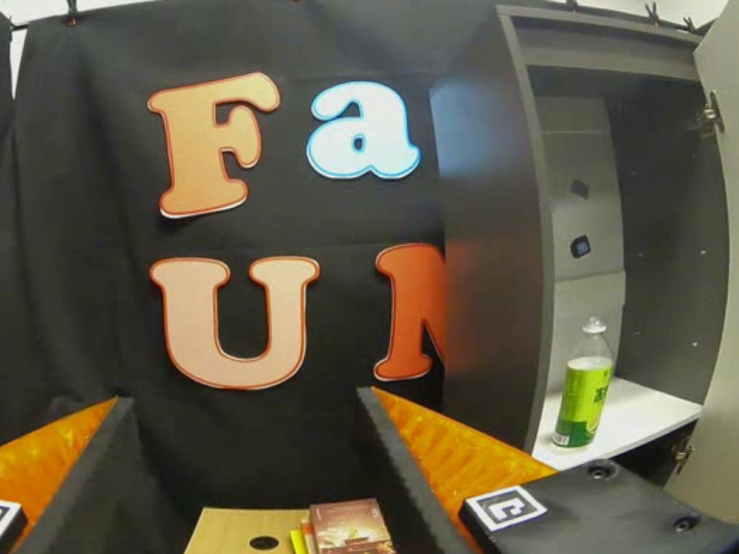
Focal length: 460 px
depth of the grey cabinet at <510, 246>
56.5 cm.
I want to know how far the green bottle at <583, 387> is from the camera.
56.4 cm.
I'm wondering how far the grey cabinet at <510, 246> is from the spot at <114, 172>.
79.0 cm.
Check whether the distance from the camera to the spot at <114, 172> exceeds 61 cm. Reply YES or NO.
YES.
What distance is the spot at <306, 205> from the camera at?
88.7 cm.
